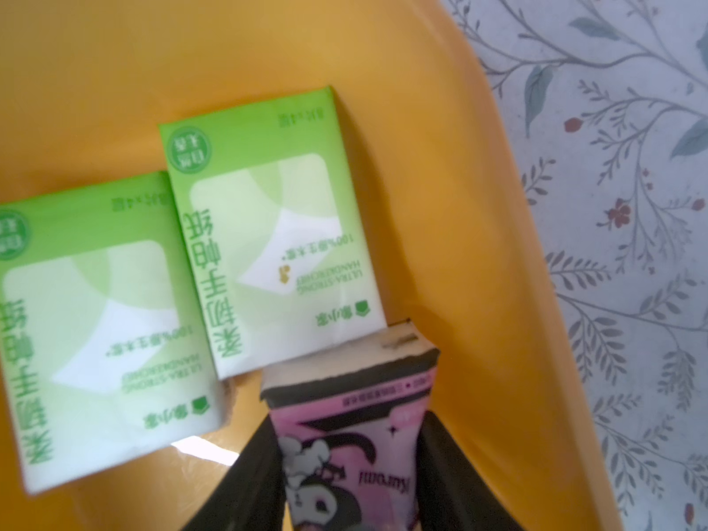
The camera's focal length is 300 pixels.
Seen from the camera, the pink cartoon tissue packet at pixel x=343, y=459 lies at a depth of 7.4 cm.
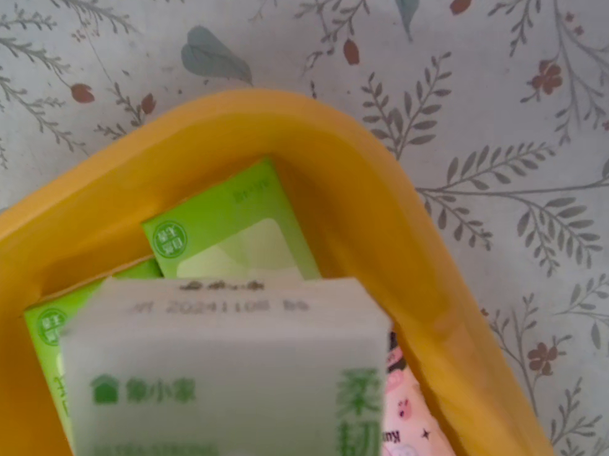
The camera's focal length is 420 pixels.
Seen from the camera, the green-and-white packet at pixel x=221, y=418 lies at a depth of 6.3 cm.
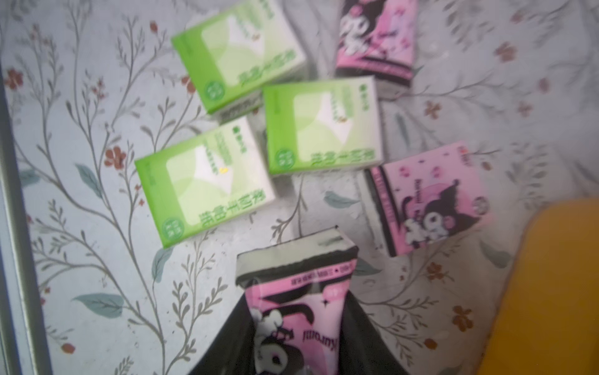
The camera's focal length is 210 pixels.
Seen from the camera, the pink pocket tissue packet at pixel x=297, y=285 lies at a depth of 7.1 cm.
